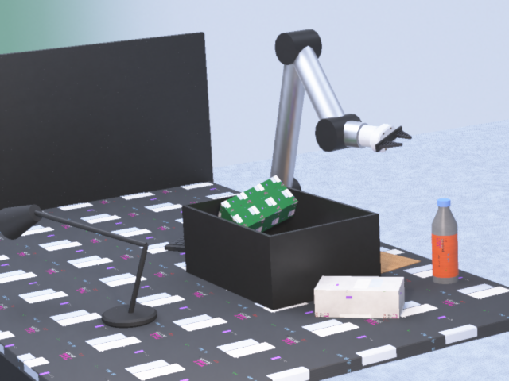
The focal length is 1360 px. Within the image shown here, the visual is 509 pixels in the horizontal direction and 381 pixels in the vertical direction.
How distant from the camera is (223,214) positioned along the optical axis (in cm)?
326.2

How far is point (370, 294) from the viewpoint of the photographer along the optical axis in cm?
291.1

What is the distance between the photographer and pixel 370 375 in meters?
4.669

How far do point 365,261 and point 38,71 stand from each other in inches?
53.13

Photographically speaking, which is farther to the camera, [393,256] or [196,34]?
[196,34]

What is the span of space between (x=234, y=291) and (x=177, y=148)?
1.193 metres

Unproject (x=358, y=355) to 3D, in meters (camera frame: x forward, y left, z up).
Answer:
(2.698, -0.207, -0.330)

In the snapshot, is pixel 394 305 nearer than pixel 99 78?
Yes

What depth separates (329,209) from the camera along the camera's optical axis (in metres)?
3.283

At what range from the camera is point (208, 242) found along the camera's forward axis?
3217 mm

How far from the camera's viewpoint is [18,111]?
13.079ft

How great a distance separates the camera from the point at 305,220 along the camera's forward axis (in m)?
3.386

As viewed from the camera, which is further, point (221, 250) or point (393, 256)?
point (393, 256)

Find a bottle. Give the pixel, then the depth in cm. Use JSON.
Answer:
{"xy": [444, 244], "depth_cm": 311.5}

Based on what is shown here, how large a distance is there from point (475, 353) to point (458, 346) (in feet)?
0.312

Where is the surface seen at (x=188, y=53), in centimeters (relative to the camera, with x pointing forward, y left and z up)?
(422.9, 20.5, 42.8)

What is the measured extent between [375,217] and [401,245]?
317.7 cm

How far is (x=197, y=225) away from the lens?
325.2cm
